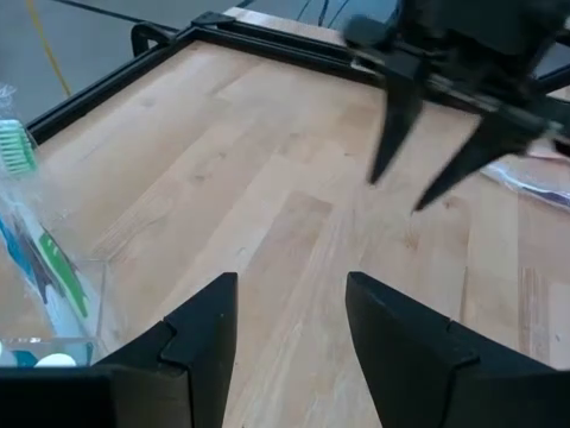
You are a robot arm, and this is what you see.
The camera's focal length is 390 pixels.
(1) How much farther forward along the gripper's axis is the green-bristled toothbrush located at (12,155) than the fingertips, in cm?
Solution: 8.8
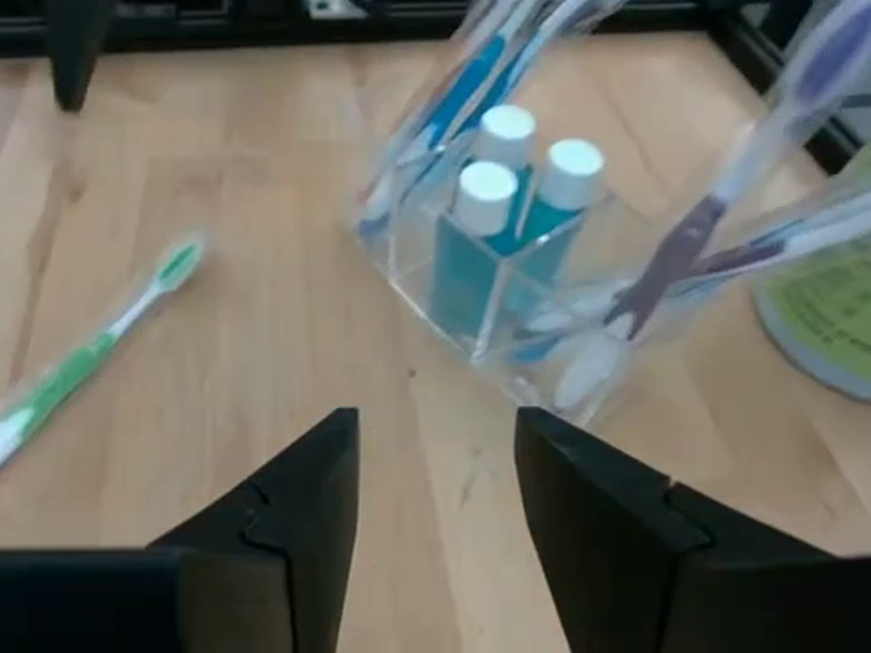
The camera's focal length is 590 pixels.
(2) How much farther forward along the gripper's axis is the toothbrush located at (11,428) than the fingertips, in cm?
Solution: 12.9
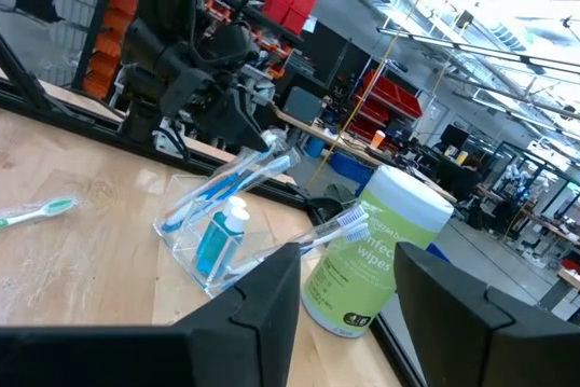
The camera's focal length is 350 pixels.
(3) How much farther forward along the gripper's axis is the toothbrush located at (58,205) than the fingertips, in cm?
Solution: 25.3
